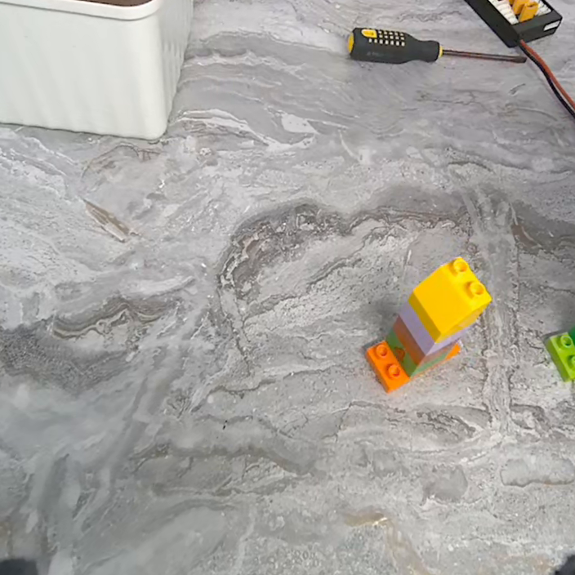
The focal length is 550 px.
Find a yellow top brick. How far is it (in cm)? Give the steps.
Location: (450, 298)
Edge pixels: (421, 320), (478, 279)
Span in pixels = √((478 - 421)² + (320 - 279)²) = 70 px
Physical span ≈ 4.0 cm
Distance = focal length × physical span / span in pixels = 550 × 4.0 / 70 = 31.4 cm
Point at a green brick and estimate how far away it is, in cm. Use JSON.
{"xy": [564, 353], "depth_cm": 40.6}
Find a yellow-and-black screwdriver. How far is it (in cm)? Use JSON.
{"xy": [373, 43], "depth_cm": 53.0}
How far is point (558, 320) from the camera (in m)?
0.426
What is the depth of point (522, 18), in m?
0.583
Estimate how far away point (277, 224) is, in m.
0.444
